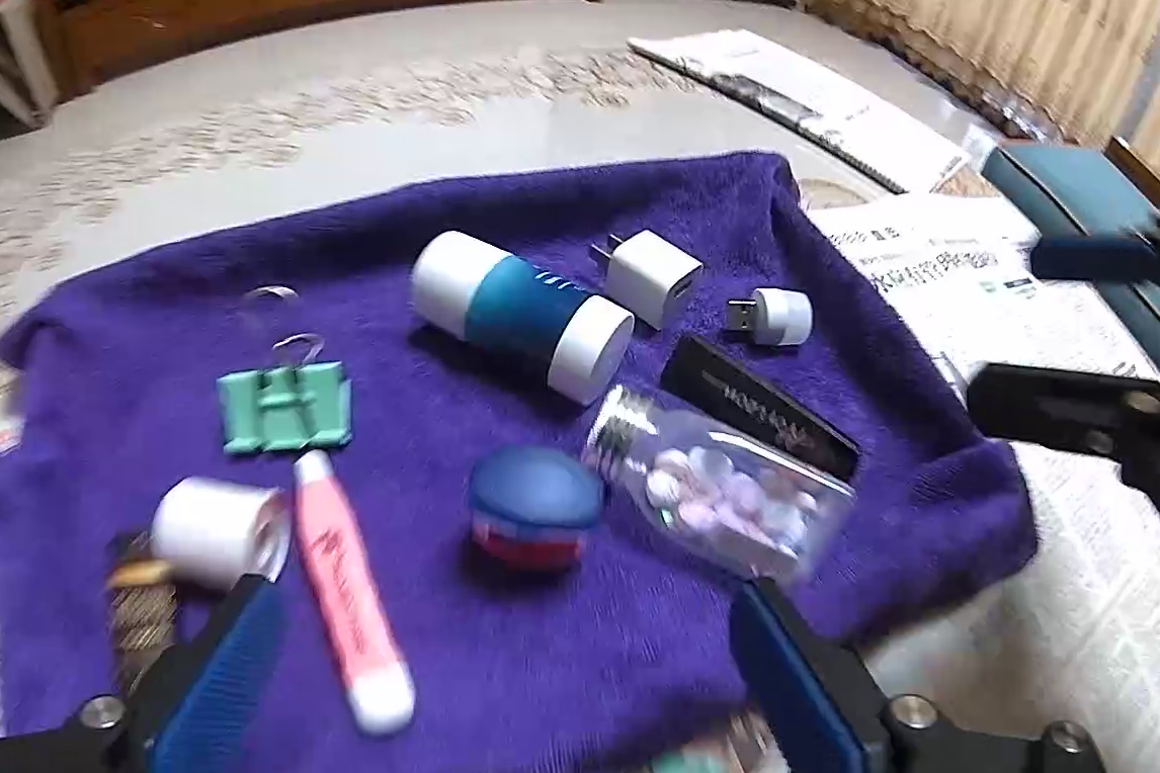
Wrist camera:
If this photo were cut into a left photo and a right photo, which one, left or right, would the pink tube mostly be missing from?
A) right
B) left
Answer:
A
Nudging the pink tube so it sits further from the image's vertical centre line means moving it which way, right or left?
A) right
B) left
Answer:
B
